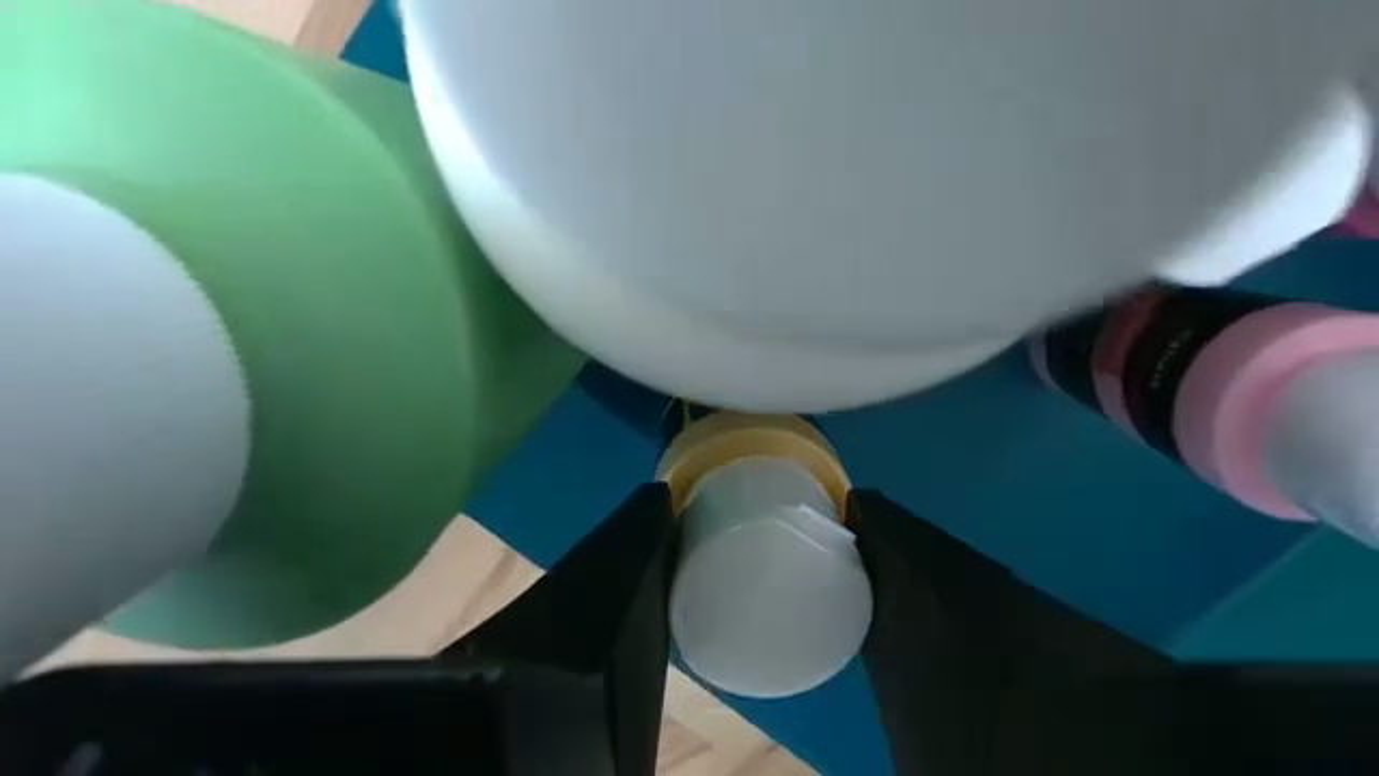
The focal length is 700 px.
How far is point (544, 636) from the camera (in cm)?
6.2
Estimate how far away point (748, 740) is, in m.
0.225
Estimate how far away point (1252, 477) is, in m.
0.106
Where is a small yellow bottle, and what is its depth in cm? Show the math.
Location: (765, 565)
Endpoints: (679, 560), (855, 547)
Span in pixels = √((855 − 679)² + (560 − 547)²) = 176 px
Physical span ≈ 2.3 cm
Depth = focal length × physical span / span in pixels = 700 × 2.3 / 176 = 9.1 cm
